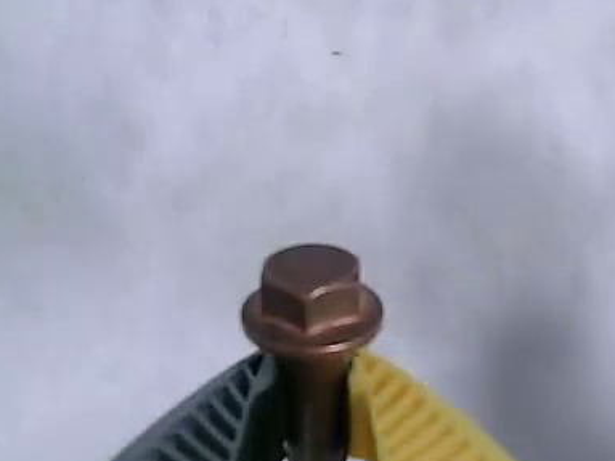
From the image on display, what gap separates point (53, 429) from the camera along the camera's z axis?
25.2cm

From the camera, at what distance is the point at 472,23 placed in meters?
0.22

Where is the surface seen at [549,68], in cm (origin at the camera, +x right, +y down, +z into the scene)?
(7.6, -5.1, 22.4)

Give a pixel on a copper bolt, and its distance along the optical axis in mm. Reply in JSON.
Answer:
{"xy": [307, 352], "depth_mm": 106}

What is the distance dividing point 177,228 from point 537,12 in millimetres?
132

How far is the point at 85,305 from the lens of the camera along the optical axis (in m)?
0.24

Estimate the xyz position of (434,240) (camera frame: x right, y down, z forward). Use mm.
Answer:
(42, 3, 236)

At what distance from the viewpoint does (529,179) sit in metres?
0.23

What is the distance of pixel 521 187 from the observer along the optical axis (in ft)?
0.76

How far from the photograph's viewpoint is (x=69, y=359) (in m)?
0.25

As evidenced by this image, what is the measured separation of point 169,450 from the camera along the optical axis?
0.10 m

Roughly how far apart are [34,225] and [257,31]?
0.09 metres

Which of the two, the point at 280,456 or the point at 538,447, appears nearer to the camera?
the point at 280,456

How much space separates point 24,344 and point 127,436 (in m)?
0.05

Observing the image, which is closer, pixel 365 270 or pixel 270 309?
pixel 270 309

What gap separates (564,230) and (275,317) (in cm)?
15.4

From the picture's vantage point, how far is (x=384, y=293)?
0.789ft

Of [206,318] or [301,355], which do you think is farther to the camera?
[206,318]
